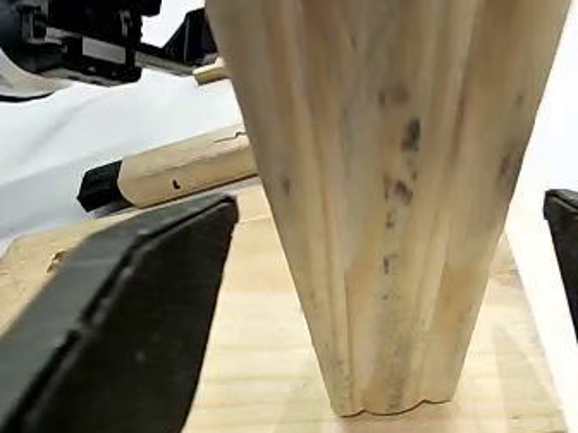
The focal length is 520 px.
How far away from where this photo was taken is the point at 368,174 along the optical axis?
80 mm

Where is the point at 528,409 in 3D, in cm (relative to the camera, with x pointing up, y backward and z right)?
(-5.6, -14.5, 6.9)

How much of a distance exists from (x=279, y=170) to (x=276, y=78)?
17mm

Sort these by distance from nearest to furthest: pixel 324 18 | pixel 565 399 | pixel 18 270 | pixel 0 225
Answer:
pixel 324 18 < pixel 565 399 < pixel 18 270 < pixel 0 225

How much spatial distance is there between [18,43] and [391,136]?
0.884ft

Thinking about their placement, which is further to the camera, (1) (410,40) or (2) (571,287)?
(2) (571,287)

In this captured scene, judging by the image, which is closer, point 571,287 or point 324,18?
point 324,18

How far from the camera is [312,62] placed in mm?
67

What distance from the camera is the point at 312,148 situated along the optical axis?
0.252 ft

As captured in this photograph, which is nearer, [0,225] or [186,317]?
[186,317]

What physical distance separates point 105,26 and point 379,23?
10.29 inches

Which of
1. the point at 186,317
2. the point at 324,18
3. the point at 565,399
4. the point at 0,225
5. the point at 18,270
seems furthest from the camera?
the point at 0,225

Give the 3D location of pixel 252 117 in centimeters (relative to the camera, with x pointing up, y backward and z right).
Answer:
(1.4, -7.6, -0.5)

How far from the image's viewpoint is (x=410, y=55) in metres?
0.065

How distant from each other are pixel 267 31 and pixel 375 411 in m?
0.126

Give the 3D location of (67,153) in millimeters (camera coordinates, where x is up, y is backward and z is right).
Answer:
(49, -431, -166)

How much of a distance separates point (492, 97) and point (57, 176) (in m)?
0.391

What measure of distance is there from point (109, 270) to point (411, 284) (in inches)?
2.28

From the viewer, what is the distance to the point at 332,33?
0.064 m

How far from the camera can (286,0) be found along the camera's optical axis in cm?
6.2

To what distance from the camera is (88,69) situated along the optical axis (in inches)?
11.25

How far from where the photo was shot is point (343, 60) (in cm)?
6.6

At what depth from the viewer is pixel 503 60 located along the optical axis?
0.064 m
